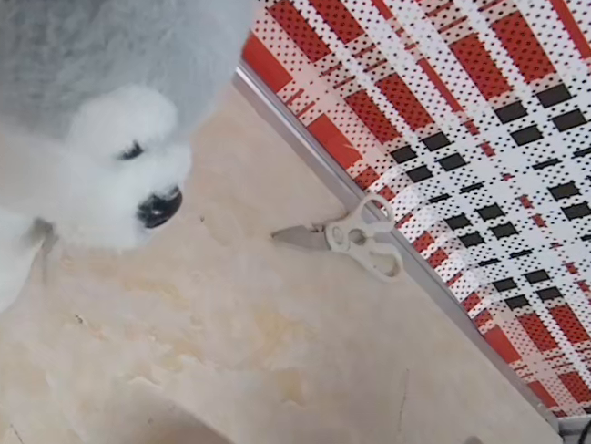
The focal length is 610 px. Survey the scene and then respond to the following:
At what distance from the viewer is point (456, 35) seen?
57.8 cm

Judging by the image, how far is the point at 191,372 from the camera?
41.3cm

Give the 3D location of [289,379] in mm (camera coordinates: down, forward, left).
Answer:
(118, 493, 9)

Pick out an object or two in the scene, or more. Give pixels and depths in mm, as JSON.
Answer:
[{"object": "plush dog", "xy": [5, 68], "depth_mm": 146}]

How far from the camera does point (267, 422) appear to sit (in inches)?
18.11

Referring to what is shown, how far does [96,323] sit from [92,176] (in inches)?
8.01

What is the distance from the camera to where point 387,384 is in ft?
1.987

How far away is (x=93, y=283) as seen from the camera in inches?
14.49

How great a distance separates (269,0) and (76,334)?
1.119ft

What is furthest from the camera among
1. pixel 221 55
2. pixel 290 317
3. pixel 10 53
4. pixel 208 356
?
pixel 290 317

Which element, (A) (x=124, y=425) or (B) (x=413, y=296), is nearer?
(A) (x=124, y=425)

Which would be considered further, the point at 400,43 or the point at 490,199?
the point at 490,199

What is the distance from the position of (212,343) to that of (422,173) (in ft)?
1.116

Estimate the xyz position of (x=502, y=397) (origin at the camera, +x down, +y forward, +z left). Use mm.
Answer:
(199, 794, -228)

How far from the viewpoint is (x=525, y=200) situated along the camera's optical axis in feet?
2.310

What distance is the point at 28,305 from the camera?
1.070 feet

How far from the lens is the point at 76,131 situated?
0.164 metres

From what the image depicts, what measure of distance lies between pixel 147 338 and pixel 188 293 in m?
0.053
